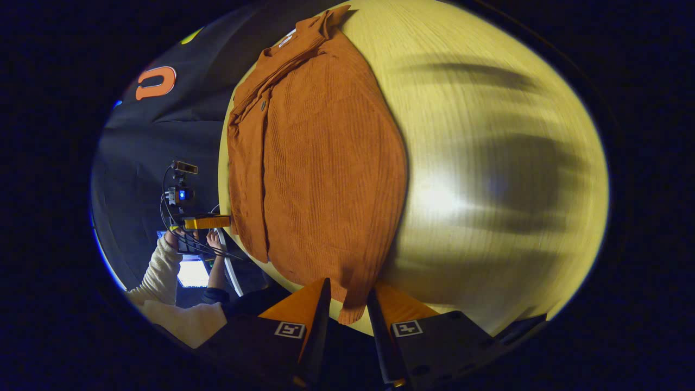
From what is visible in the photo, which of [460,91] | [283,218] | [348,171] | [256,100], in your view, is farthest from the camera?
[256,100]

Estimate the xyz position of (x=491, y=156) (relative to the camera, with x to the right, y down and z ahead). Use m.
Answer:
(0.088, -0.031, 0.078)

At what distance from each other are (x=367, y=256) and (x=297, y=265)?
11.8 centimetres

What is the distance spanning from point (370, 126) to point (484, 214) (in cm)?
11.0

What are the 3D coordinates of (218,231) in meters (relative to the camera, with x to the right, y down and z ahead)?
(-0.689, 0.190, 0.715)

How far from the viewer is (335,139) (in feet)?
0.486

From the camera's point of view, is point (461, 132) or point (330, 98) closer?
point (461, 132)

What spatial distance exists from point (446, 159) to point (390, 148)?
0.041m

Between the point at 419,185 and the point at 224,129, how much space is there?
2.455 ft

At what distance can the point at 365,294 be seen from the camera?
0.123 metres

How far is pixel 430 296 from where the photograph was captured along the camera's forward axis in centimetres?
10.8

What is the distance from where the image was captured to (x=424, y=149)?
10.7 centimetres

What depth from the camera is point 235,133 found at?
35.8cm

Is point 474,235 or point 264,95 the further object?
point 264,95

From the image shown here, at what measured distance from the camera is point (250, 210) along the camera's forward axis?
0.294 m

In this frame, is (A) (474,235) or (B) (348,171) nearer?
(A) (474,235)

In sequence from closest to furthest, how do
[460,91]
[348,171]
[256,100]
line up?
[460,91]
[348,171]
[256,100]

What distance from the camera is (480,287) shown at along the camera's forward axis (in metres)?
0.083

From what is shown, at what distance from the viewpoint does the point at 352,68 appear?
12.7cm

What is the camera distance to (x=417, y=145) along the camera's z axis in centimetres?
11.0

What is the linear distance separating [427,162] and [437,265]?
0.083 metres

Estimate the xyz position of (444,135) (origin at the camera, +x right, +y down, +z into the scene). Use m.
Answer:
(0.064, -0.049, 0.096)

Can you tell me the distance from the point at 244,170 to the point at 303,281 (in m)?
0.263
